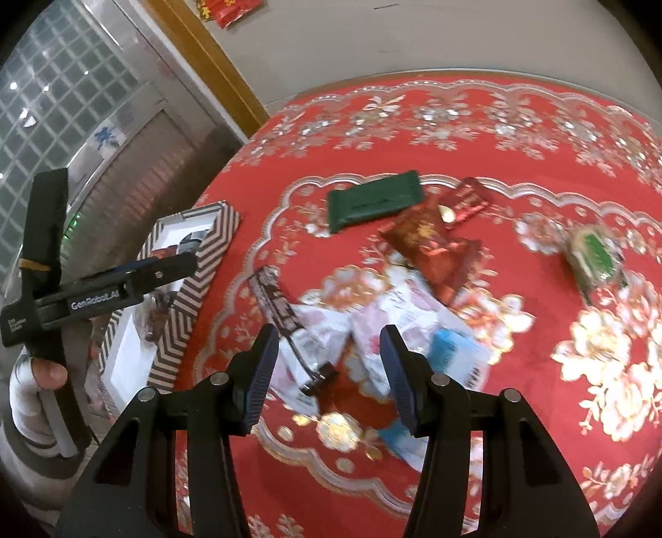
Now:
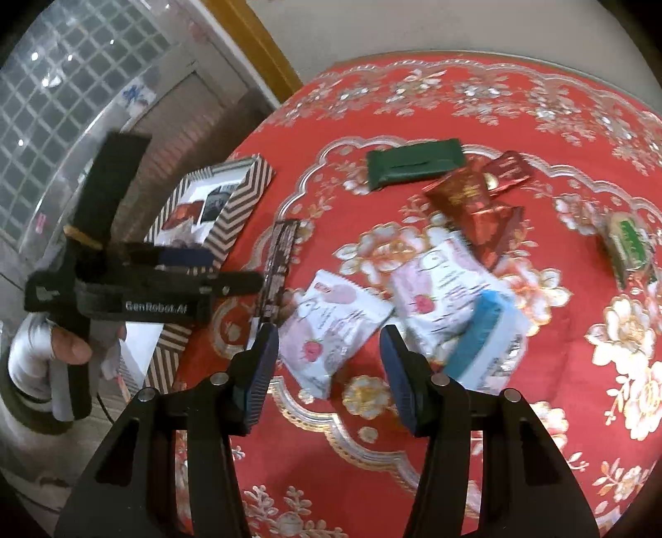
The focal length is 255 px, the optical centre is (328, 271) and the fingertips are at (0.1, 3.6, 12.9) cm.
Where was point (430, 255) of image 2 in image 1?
[388, 297]
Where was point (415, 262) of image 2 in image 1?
[374, 305]
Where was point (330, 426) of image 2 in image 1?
[310, 460]
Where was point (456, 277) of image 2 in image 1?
[412, 318]
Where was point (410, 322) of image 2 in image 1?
[367, 363]
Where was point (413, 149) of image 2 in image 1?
[372, 186]
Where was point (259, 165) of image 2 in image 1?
[226, 210]
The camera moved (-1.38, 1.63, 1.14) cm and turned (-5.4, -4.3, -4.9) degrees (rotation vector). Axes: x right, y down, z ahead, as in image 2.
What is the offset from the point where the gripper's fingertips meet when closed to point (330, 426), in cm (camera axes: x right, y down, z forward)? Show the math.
In image 1: (310, 460)
Lens distortion: too large to triangulate
Depth by eye ≈ 14.5 cm
Right of the camera ≈ 0.2 cm
Down from the camera ≈ 10.2 cm
From the fingertips = (right, down, depth) - fingertips = (0.2, 10.2, 14.5) - (0.1, 3.6, 12.9) = (0.1, 6.6, 1.6) cm
Is that point where the fingertips would close? no
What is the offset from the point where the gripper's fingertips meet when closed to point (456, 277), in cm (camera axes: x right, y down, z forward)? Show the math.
In image 1: (412, 318)
Lens distortion: too large to triangulate
Depth by eye ≈ 13.8 cm
Right of the camera ≈ 7.6 cm
Down from the camera ≈ 0.4 cm
From the fingertips = (right, down, depth) - fingertips = (7.6, 0.4, 13.8) - (0.1, 3.6, 12.9) = (7.5, -3.2, 0.9) cm
Is that point where the fingertips would close? no
